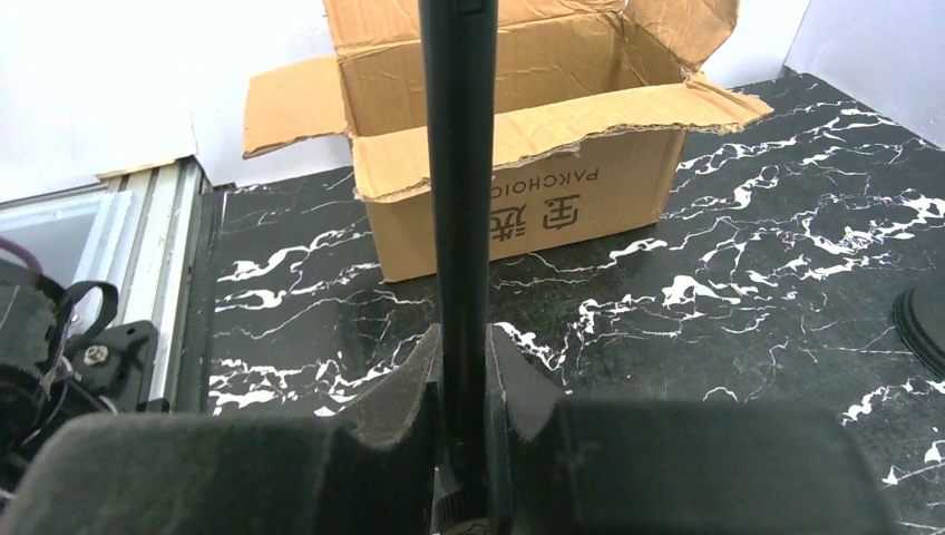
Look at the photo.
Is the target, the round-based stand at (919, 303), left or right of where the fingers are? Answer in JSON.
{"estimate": "right"}
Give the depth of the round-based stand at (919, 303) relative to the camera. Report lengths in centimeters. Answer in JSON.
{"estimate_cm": 33.9}
